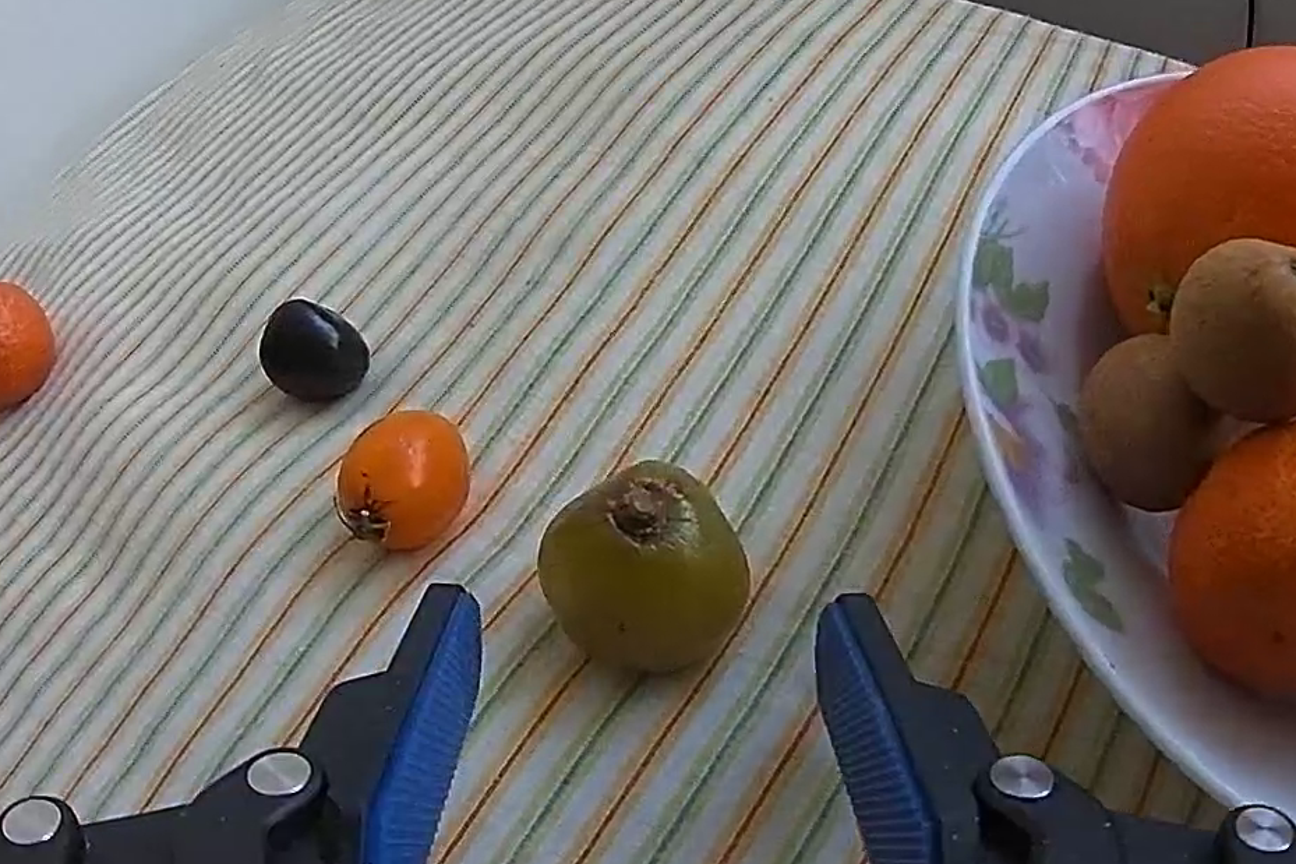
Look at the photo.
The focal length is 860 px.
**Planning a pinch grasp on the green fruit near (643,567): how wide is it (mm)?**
About 31 millimeters

